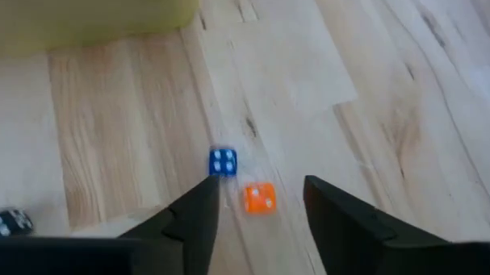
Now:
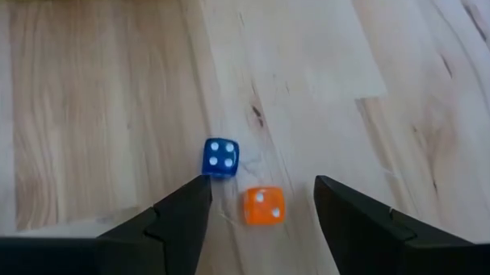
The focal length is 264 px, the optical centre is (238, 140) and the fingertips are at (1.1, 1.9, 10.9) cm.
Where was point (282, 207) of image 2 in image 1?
[274, 198]
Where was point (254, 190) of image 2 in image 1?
[251, 186]
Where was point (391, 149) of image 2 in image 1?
[363, 145]
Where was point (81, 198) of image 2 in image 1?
[115, 202]
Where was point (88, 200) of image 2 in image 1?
[121, 202]
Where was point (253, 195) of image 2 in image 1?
[250, 191]
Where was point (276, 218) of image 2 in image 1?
[269, 208]
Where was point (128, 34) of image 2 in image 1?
[141, 66]
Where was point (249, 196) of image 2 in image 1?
[247, 191]
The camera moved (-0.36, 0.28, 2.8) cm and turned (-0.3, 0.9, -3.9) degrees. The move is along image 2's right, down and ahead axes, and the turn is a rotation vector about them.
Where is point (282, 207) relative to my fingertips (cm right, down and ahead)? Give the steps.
In image 1: (274, 198)
Lens distortion: small
Without the rotation = (274, 198) rotated by (0.3, -0.9, 3.9) degrees = (266, 199)
Disparity in x = 266 - 282 = -16 px
Pixels from centre = 266 - 238 = 28 px
Depth = (focal length * move right - pixels from centre * move ahead) / disparity = (264 * (-0.36) - 28 * 2.8) / (-16) = (-95.04 - 78.4) / (-16) = -173.44 / (-16) = 10.8 cm
Right of the camera = (x - centre x) * depth / focal length = (282 - 238) * 10.8 / 264 = 1.8 cm
Down from the camera = (y - centre y) * depth / focal length = (207 - 140) * 10.8 / 264 = 2.7 cm
Offset = (right, down, depth) - fingertips = (1.8, 2.7, 10.8) - (1.1, 1.9, 10.9) = (0.7, 0.8, -0.1) cm
Between the fingers? yes
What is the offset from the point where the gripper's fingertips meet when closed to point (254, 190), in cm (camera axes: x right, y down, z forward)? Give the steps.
In image 1: (251, 186)
Lens distortion: small
Without the rotation = (251, 186) rotated by (0.3, -0.9, 3.9) degrees = (244, 185)
Disparity in x = 244 - 254 = -10 px
Pixels from centre = 244 - 238 = 6 px
Depth = (focal length * move right - pixels from centre * move ahead) / disparity = (264 * (-0.36) - 6 * 2.8) / (-10) = (-95.04 - 16.8) / (-10) = -111.84 / (-10) = 11.2 cm
Right of the camera = (x - centre x) * depth / focal length = (254 - 238) * 11.2 / 264 = 0.7 cm
Down from the camera = (y - centre y) * depth / focal length = (190 - 140) * 11.2 / 264 = 2.1 cm
Offset = (right, down, depth) - fingertips = (0.7, 2.1, 11.2) - (1.1, 1.9, 10.9) = (-0.4, 0.2, 0.3) cm
Between the fingers? yes
